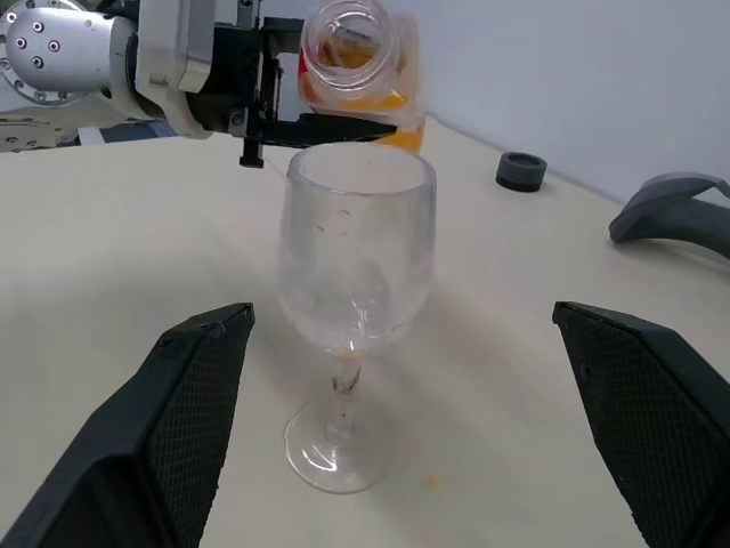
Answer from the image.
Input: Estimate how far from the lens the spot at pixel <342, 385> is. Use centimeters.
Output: 25.2
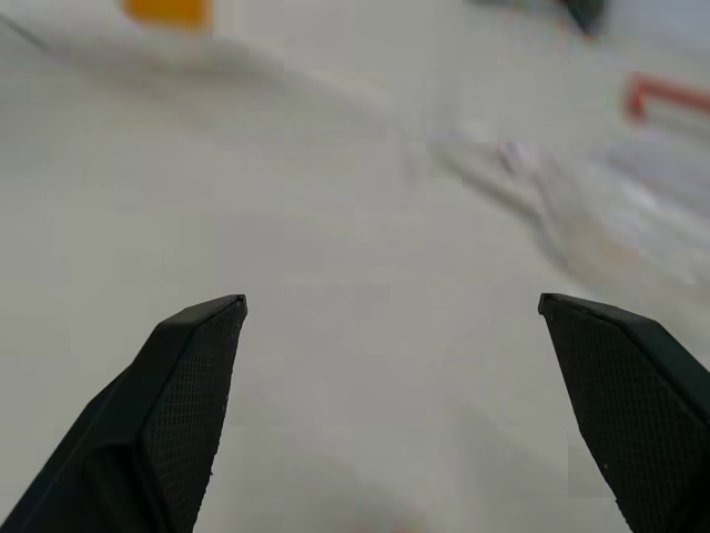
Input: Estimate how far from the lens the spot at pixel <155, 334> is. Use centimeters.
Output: 7.3
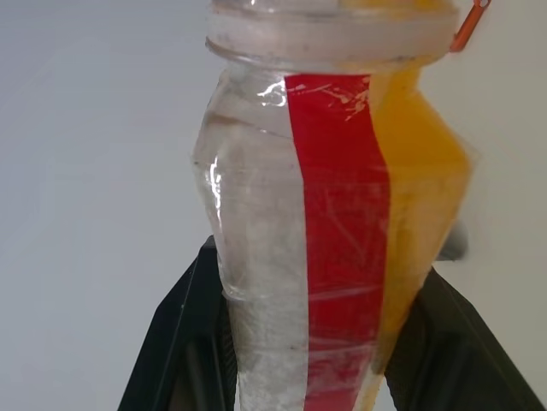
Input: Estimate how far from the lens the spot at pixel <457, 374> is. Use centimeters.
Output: 6.3
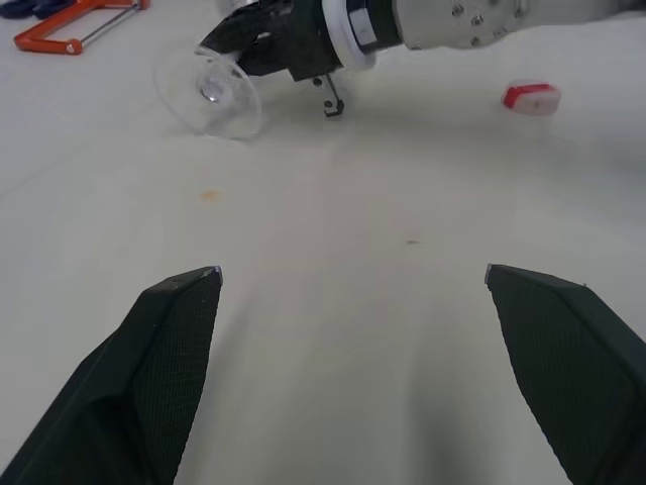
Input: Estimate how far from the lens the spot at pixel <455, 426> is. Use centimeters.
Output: 13.2
